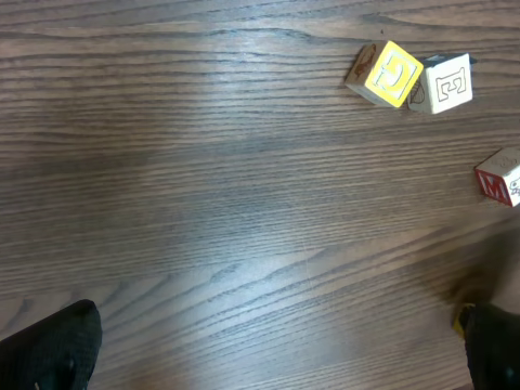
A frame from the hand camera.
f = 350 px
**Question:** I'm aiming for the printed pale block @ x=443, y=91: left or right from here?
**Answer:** right

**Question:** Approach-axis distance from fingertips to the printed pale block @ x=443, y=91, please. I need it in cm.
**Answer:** 15.8

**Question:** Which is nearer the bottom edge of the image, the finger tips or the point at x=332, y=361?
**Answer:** the point at x=332, y=361

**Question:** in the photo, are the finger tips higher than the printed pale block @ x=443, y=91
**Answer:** no

